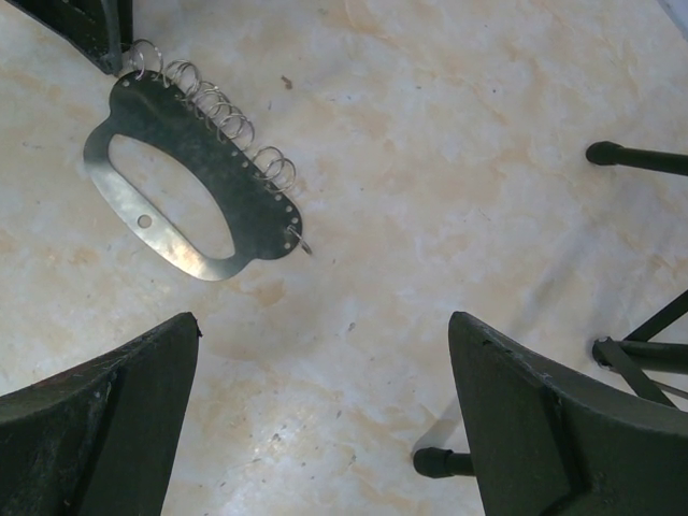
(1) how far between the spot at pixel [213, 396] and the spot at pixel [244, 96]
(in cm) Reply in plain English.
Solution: 19.4 cm or so.
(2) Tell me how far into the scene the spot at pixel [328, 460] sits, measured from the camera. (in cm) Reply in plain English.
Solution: Estimated at 29.2 cm.
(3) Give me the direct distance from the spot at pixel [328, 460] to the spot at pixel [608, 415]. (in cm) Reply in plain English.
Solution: Looks like 24.8 cm.
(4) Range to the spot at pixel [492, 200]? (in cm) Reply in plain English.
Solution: Estimated at 34.6 cm.
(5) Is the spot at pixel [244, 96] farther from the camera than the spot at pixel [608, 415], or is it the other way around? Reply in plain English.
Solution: The more distant is the spot at pixel [244, 96].
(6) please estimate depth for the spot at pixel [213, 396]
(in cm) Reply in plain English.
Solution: I'd say 28.0 cm.
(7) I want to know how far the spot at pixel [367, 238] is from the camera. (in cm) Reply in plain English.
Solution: It's about 31.8 cm away.
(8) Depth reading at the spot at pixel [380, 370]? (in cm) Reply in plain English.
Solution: Its depth is about 30.8 cm.
